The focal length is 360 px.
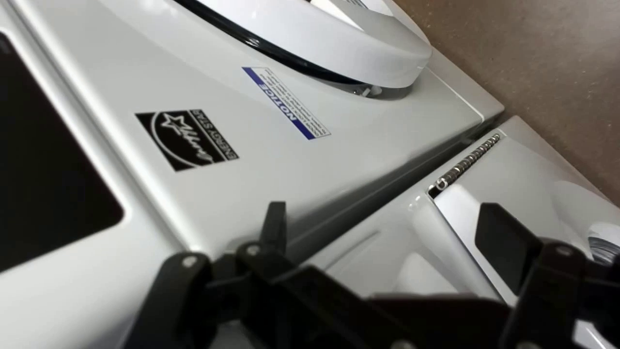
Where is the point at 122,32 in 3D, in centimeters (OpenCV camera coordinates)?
(-11.4, -8.5, 21.3)

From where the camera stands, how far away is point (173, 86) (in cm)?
20.1

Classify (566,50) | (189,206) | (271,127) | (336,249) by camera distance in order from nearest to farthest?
(189,206), (336,249), (271,127), (566,50)

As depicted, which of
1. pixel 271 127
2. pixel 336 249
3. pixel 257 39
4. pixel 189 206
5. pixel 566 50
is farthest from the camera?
pixel 566 50

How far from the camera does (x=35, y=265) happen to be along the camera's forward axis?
0.364 feet

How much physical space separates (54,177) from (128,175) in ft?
0.08

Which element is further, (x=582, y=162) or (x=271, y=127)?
(x=582, y=162)

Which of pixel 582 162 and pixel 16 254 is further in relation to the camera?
pixel 582 162

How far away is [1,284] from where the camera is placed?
0.10 meters

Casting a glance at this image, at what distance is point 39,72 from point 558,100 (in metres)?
0.89

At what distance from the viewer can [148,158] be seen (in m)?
0.16

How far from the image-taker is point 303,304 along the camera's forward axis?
0.276 feet

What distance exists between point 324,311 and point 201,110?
0.15 meters

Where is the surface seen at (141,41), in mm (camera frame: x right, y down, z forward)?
(-104, -81, 215)

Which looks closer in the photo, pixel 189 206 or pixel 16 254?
pixel 16 254

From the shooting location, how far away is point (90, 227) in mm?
127

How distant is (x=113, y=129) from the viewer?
15.9 centimetres

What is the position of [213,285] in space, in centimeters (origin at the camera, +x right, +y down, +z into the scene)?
(-3.0, 3.3, 10.8)

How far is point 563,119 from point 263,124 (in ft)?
2.57

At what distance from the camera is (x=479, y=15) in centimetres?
81.0

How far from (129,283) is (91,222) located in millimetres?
27

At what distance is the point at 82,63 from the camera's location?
0.579 feet

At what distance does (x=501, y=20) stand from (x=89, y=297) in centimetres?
91.6
